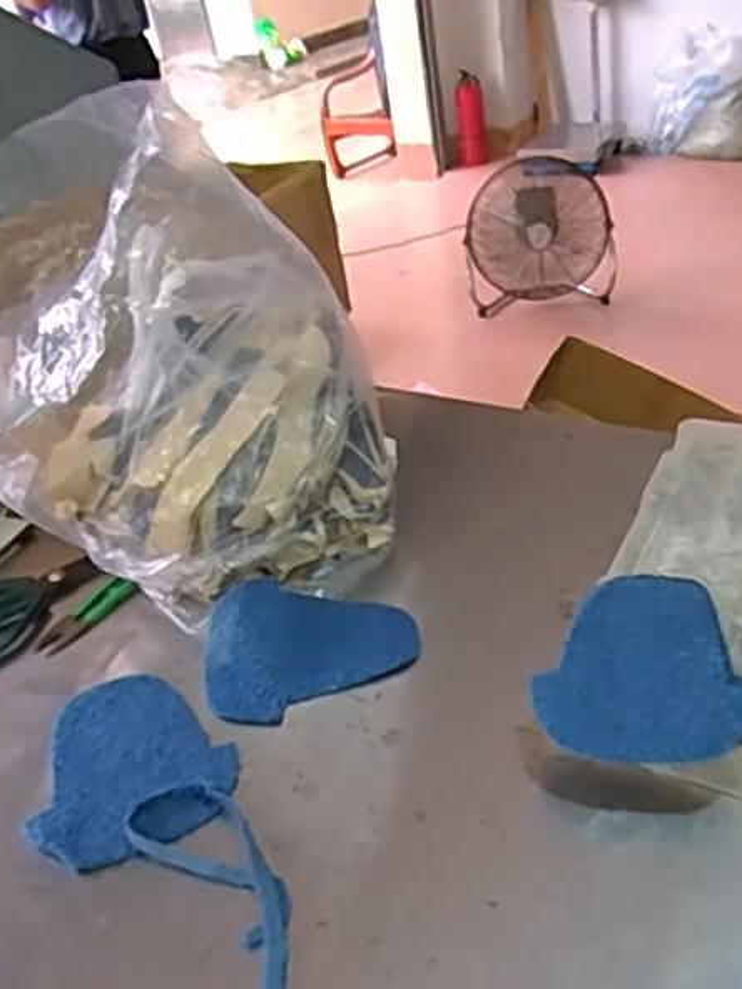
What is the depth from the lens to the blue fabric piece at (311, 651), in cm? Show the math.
Edges: (203, 651), (420, 651)
Real size parallel to the image plane ≈ 15.6 cm
Size in pixels = 420 - 203 = 217 px
Focal length ≈ 940 px
Depth = focal length · real size / size in pixels = 940 · 15.6 / 217 = 67.6 cm
